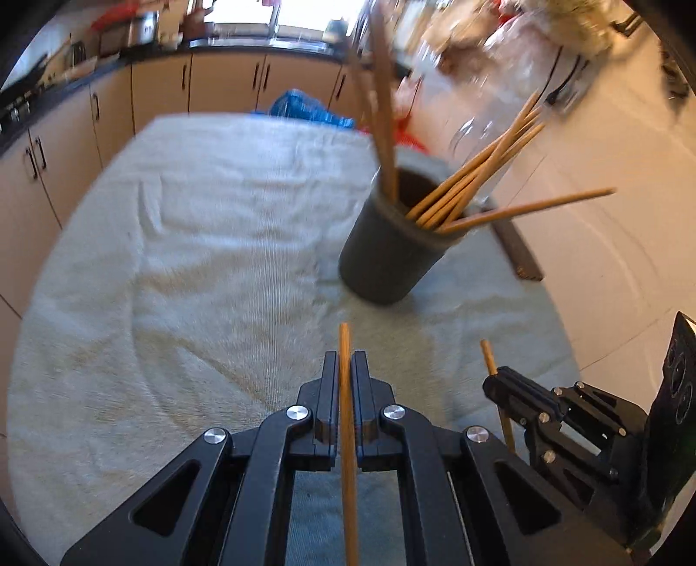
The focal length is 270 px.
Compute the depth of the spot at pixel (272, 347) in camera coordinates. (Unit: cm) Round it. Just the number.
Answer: 19
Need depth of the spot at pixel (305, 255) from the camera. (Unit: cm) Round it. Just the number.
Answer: 25
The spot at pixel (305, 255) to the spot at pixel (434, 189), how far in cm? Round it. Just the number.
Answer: 13
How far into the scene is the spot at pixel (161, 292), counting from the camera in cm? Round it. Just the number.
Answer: 18
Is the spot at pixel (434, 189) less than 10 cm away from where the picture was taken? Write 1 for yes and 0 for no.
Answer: 0
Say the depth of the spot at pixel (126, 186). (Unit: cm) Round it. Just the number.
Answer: 23
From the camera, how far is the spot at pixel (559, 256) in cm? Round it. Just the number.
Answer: 46
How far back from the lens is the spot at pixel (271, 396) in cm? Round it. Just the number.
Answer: 17
